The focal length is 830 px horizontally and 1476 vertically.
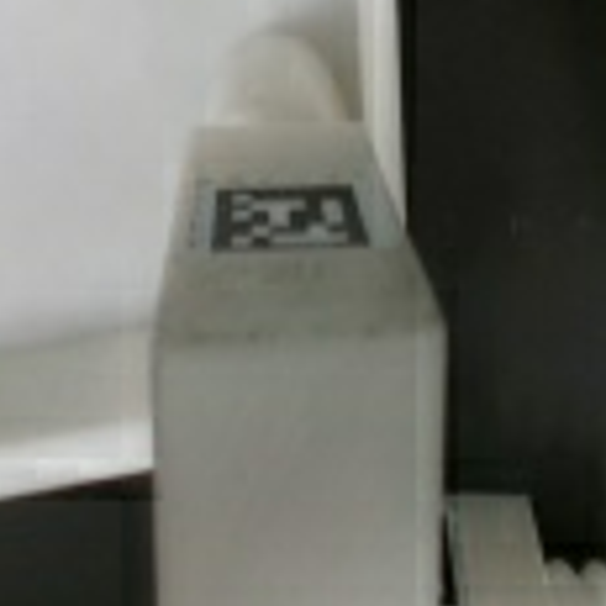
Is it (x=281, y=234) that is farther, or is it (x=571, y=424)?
(x=571, y=424)

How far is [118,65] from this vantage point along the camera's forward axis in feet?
0.59

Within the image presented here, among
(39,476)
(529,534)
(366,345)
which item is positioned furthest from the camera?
(529,534)

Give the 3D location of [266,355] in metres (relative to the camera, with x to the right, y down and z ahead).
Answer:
(-0.004, 0.003, 0.084)

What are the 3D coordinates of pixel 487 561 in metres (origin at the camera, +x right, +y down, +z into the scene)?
(0.044, 0.034, 0.194)

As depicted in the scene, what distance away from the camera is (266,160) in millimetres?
131

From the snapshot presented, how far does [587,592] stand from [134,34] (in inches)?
4.99

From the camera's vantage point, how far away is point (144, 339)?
192 millimetres

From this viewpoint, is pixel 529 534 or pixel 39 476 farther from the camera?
pixel 529 534

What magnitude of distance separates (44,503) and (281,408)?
14.1cm

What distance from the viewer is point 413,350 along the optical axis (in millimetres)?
85

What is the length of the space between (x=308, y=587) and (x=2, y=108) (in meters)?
0.12

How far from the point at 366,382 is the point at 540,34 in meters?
0.11

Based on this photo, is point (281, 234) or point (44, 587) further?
point (44, 587)

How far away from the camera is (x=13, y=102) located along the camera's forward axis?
0.18m

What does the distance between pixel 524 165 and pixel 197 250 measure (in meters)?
0.10

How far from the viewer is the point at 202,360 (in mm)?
84

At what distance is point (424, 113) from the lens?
0.18 metres

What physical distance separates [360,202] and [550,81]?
82mm

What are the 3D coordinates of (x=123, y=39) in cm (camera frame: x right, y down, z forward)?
(-3.8, -3.1, 17.7)

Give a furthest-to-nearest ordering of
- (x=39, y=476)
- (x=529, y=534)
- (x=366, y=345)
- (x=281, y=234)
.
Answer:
(x=529, y=534) > (x=39, y=476) > (x=281, y=234) > (x=366, y=345)

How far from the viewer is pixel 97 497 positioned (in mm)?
210

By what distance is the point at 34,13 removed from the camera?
17.6cm
